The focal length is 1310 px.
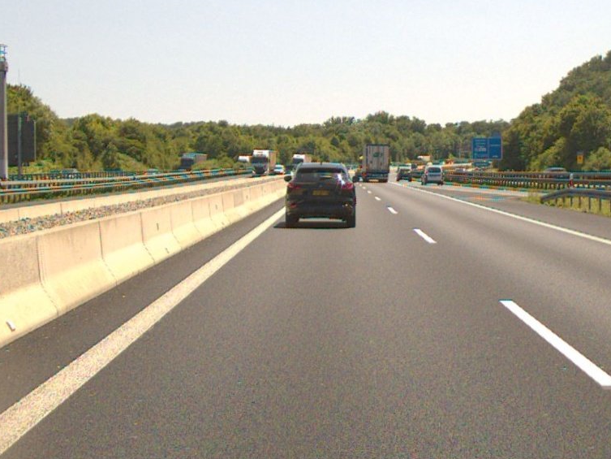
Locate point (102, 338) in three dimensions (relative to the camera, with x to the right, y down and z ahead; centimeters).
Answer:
(-179, 91, 1178)

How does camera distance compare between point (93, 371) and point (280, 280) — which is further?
point (280, 280)

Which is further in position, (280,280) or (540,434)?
(280,280)

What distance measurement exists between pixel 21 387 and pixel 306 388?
196 centimetres

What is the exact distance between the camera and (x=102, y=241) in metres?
16.8

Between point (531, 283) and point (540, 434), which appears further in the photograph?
point (531, 283)

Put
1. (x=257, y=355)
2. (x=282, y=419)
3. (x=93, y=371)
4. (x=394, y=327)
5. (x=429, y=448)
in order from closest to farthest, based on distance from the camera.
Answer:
(x=429, y=448) < (x=282, y=419) < (x=93, y=371) < (x=257, y=355) < (x=394, y=327)

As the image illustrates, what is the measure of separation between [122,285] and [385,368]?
7.46 m

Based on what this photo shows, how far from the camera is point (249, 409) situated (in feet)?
27.3

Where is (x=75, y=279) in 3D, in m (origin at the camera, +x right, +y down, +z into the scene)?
(-2.54, 0.53, 14.71)

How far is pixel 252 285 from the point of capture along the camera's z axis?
17075mm

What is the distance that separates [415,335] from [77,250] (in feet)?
16.1

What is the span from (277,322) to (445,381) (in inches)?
144

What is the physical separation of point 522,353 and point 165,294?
599 centimetres

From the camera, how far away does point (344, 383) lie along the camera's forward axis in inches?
373

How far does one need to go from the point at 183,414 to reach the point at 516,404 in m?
2.20

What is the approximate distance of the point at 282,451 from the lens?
719 cm

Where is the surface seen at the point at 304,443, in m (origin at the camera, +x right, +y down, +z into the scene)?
(0.00, 1.15, 7.44)

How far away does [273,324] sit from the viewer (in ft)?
42.0

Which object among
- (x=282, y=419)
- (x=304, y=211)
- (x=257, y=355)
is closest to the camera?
(x=282, y=419)

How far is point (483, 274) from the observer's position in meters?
18.8

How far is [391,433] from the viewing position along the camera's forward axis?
24.6 feet

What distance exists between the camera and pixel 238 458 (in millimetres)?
6920
